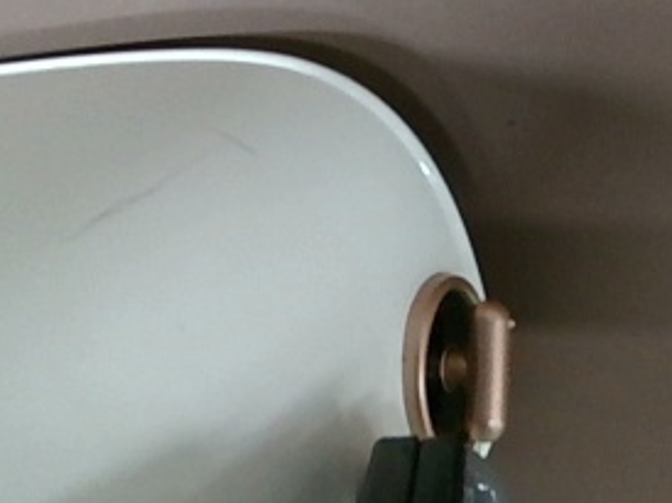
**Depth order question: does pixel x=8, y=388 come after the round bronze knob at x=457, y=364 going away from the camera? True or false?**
false

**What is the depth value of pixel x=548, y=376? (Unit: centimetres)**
24.9

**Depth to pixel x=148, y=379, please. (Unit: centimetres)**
14.6

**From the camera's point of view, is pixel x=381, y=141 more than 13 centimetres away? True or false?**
true

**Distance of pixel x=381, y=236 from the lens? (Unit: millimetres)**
190

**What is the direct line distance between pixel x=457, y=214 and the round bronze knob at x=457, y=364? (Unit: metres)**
0.035

